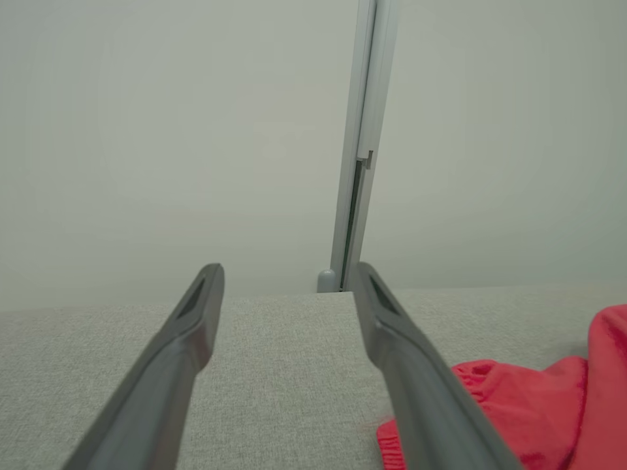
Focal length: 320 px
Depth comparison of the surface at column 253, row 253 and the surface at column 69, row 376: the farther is the surface at column 253, row 253.
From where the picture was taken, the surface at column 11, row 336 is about 29 cm away.
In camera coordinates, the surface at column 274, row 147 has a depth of 61 cm.
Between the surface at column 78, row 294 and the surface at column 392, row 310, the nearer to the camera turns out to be the surface at column 392, row 310.
